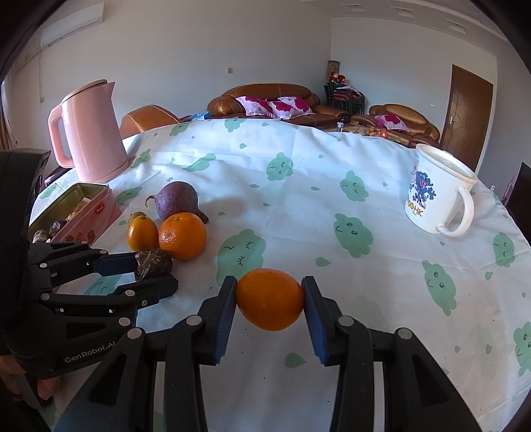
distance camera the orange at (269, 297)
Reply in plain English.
It's roughly 100mm from the lens.

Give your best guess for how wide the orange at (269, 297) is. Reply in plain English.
Close to 38mm.

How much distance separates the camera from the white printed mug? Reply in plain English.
It's about 179mm away.

